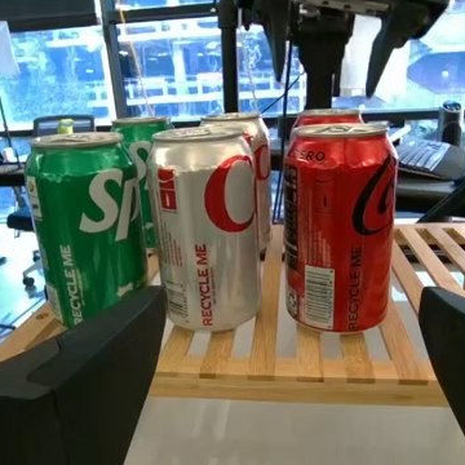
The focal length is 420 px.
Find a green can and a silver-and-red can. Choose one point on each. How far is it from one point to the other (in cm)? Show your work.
Green can: at (82, 169), depth ≈ 23.3 cm
Silver-and-red can: at (199, 167), depth ≈ 22.6 cm
Difference across the image ≈ 6.7 cm
Depth difference = 23.3 - 22.6 = 0.7 cm
Distance = √(difference across the image² + depth difference²) = √(6.7² + 0.7²) = 6.7 cm
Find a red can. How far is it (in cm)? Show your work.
Pixel: (340, 162)
Opposite edges: (286, 227), (392, 227)
Size in pixels = 392 - 286 = 106 px
Physical size ≈ 6.0 cm
Depth = focal length × physical size / size in pixels = 420 × 6.0 / 106 = 23.8 cm
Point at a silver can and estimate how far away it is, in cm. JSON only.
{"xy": [255, 129], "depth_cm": 35.4}
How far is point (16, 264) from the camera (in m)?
3.164
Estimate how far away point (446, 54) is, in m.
2.947
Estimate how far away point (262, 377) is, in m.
0.232
